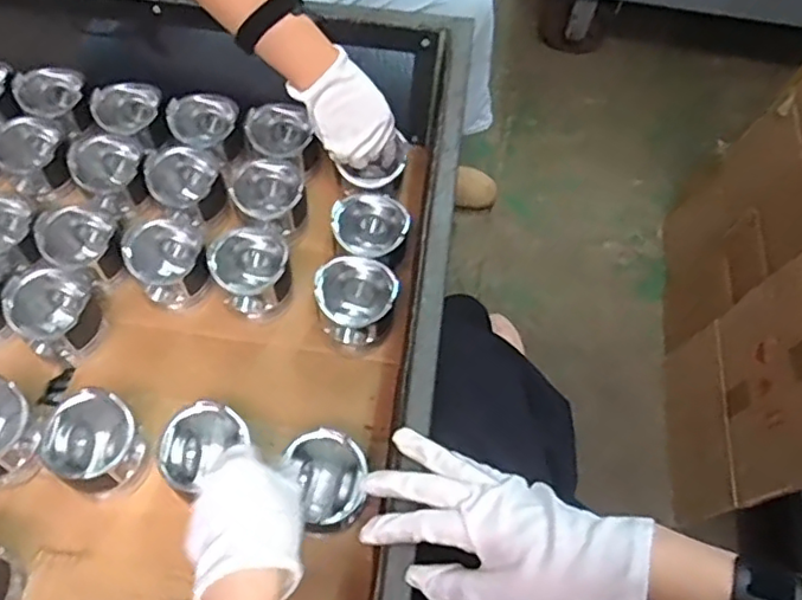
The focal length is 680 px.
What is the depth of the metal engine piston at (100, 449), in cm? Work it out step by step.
Opposite edges: (38, 446), (147, 446)
Physical span ≈ 10.4 cm
Span in pixels = 147 - 38 = 109 px
Distance = focal length · physical span / span in pixels = 680 · 10.4 / 109 = 64.9 cm
